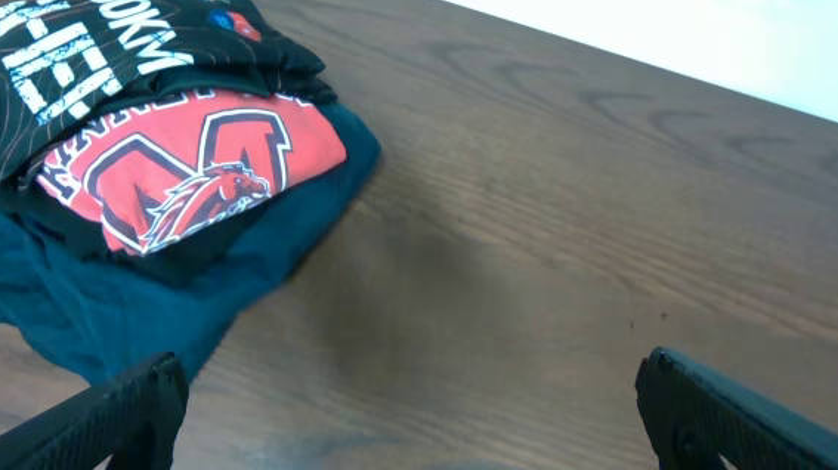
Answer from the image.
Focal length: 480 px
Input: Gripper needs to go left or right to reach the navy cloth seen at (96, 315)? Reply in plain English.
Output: For alignment with the navy cloth seen at (96, 315), the direction of travel is left.
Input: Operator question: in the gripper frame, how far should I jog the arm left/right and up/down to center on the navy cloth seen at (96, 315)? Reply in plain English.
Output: To center the navy cloth seen at (96, 315) on the tool axis, the gripper moves 20 cm left and 12 cm down.
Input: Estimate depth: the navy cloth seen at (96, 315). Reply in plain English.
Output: The navy cloth seen at (96, 315) is at a depth of 30 cm.
